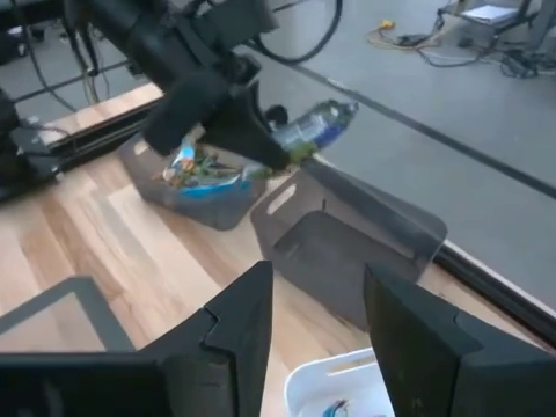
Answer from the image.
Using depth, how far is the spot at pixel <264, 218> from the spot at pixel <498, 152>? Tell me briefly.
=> Approximately 199.2 centimetres.
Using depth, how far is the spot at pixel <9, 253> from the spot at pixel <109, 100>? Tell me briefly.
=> Approximately 39.1 centimetres.
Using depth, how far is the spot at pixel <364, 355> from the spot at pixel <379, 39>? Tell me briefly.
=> Approximately 321.7 centimetres.
